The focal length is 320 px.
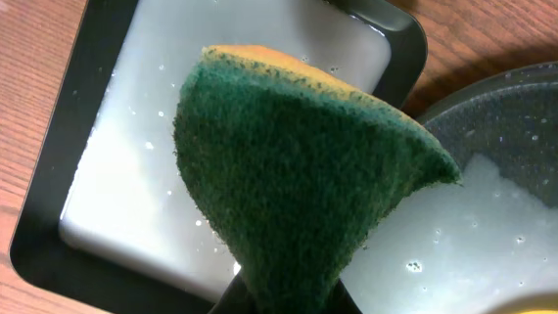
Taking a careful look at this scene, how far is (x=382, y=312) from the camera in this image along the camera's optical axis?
281 mm

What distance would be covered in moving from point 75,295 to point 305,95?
255mm

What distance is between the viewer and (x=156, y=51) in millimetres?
219

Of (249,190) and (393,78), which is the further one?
(393,78)

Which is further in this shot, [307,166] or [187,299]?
[187,299]

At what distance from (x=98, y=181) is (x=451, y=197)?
277mm

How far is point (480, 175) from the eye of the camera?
0.245 meters

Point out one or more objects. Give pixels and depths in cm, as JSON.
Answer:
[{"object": "sponge", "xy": [303, 190], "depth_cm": 6.5}]

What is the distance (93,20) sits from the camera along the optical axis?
0.595 ft

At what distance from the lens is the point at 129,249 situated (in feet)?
0.872

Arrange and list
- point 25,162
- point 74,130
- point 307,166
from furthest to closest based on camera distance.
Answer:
point 25,162 → point 74,130 → point 307,166

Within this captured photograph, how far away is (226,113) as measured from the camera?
6.7 cm

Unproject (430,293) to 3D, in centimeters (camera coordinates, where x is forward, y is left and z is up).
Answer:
(27.6, -13.2, -12.0)

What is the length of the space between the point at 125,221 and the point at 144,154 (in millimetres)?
61

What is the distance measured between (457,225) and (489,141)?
7.3 cm

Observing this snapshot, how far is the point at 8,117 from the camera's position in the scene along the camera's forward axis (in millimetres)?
235

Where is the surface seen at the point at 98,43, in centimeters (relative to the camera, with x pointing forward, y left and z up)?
(19.5, 11.1, 7.0)

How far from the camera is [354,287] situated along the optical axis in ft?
0.894
